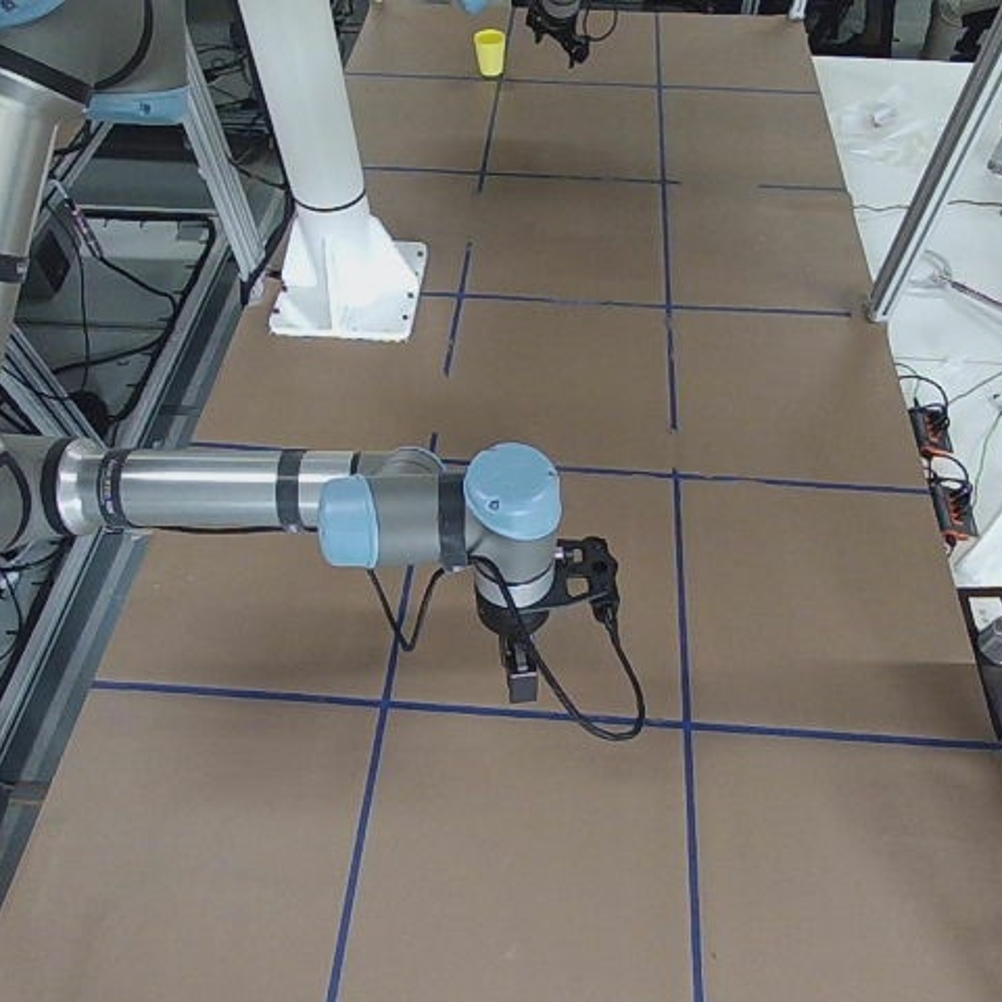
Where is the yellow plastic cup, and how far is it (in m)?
(491, 42), 1.924 m
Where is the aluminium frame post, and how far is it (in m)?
(1000, 67), 1.046 m
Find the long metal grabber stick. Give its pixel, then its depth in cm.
(936, 270), 168.9 cm
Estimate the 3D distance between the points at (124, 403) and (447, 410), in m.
1.436
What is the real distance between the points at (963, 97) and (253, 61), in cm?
102.1
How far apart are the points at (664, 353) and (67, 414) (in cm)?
147.6
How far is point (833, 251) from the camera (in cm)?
156.4
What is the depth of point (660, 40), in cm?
206.6
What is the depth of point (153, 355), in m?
2.385
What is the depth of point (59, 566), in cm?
195.9
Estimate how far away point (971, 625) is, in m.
1.113
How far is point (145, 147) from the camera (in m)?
3.247
